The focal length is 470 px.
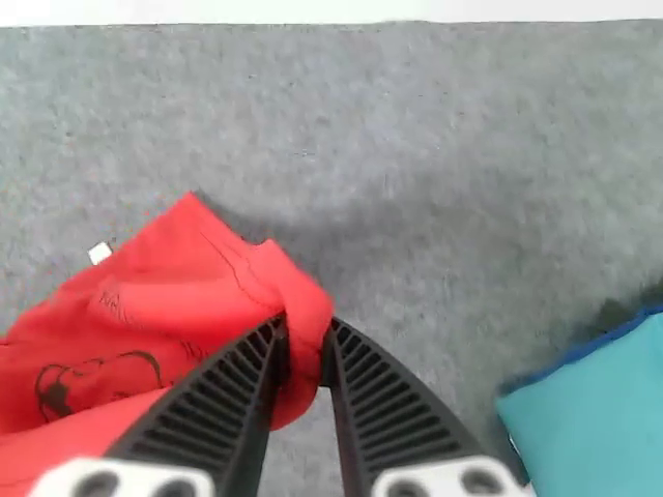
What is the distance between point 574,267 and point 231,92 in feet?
1.002

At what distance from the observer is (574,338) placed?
1.095ft

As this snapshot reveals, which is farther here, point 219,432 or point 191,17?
point 191,17

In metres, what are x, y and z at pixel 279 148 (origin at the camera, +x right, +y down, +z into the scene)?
(-0.051, -0.081, 0.377)

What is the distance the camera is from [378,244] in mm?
353

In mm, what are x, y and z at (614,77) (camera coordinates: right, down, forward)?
(229, -145, 393)

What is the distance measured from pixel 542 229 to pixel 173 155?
295mm

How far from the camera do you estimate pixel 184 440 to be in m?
0.083

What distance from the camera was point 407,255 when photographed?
1.150 ft

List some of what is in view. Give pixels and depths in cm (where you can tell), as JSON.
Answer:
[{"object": "teal shirt", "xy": [591, 414], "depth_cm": 26.7}, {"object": "red shirt", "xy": [155, 322]}]

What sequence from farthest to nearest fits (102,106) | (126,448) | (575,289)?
(102,106)
(575,289)
(126,448)

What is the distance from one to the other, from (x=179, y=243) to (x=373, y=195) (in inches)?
5.83

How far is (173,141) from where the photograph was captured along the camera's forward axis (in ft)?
1.245

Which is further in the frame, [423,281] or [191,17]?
[191,17]

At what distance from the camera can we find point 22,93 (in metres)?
0.392

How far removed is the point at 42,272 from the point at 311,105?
244 mm

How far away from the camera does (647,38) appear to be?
40.6 centimetres

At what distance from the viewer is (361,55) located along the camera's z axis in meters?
0.402
